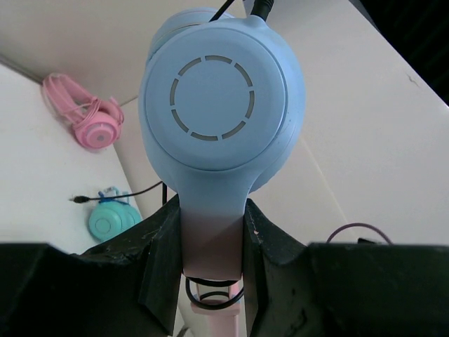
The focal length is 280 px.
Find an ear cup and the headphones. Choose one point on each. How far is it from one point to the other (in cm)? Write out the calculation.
Ear cup: pixel (109, 217), depth ≈ 56.9 cm
Headphones: pixel (95, 123), depth ≈ 67.3 cm
Offset in the image plane ≈ 22.8 cm
Depth offset = 67.3 − 56.9 = 10.4 cm
Straight-line distance = √(offset in the image plane² + depth offset²) = √(22.8² + 10.4²) = 25.1 cm
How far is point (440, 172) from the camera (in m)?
0.73
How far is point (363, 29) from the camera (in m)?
0.82
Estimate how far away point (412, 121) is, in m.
0.76
